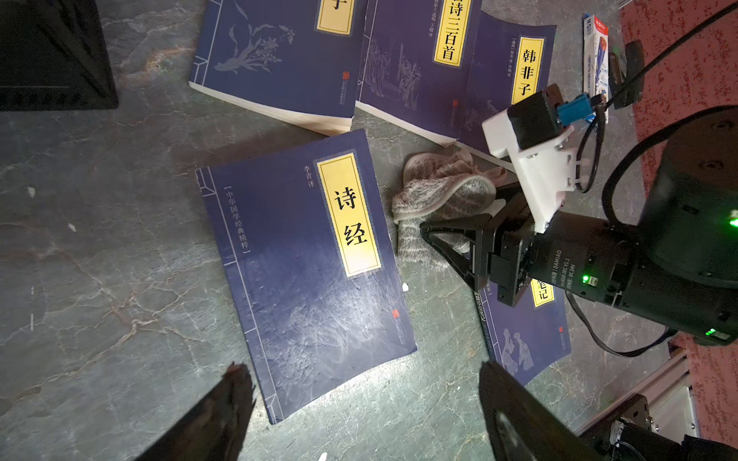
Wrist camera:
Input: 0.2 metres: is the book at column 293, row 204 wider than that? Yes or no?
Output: No
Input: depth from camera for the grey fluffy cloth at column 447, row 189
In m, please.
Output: About 0.264 metres from the camera.
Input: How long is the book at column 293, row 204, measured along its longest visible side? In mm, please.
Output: I'd guess 182 millimetres.
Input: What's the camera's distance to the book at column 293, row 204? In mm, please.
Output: That's 204 millimetres.
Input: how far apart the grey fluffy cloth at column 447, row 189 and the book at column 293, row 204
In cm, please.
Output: It comes to 15.3 centimetres.
